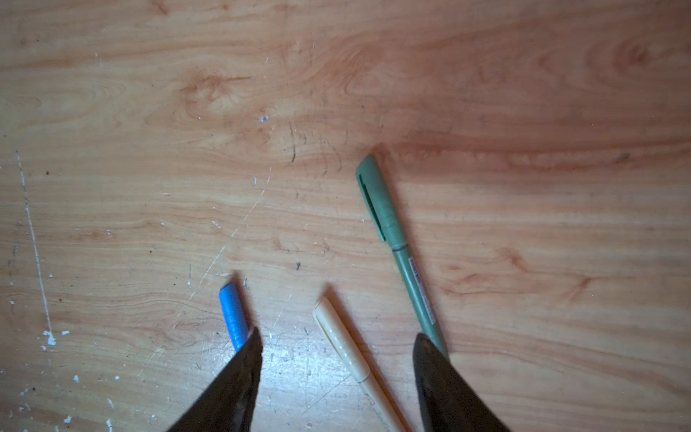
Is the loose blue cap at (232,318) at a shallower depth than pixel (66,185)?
Yes

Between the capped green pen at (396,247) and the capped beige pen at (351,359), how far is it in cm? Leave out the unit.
8.0

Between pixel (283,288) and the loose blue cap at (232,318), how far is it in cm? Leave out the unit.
4.3

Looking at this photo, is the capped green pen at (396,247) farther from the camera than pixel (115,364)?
No

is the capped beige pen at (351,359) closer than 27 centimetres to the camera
Yes

